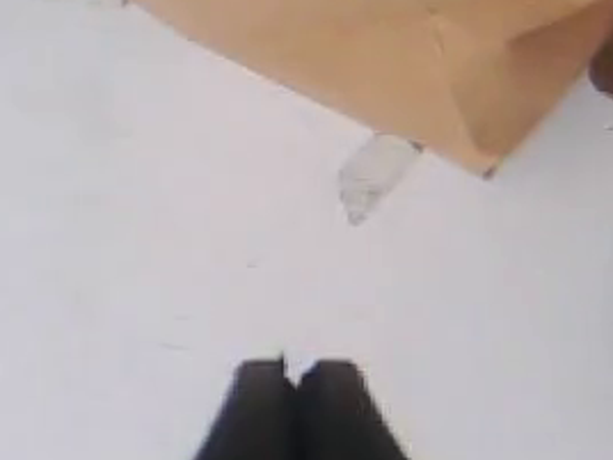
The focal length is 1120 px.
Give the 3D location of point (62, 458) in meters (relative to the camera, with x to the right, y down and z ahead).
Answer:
(-0.100, 0.093, 0.470)

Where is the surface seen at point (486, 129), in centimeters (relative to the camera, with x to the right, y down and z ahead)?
(5.5, -3.1, 34.5)

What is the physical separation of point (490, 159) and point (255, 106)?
111mm

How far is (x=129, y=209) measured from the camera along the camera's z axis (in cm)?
47.5

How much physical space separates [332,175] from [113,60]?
11.5 cm

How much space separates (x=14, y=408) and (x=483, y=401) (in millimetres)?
198

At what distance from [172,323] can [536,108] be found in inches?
6.89

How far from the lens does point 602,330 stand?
1.341ft

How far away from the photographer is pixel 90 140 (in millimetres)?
486

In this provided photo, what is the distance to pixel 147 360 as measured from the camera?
18.26 inches

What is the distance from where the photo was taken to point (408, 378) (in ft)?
1.41

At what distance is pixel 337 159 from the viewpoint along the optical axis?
0.45 m

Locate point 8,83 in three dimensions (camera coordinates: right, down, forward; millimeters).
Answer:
(-135, -66, 503)

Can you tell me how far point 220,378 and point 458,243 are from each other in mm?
109

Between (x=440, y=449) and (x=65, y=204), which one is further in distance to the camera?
(x=65, y=204)

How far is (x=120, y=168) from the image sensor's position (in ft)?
1.57

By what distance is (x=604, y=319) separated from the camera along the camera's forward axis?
1.341ft

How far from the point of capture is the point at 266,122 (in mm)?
461

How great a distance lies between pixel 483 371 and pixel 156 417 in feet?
0.44
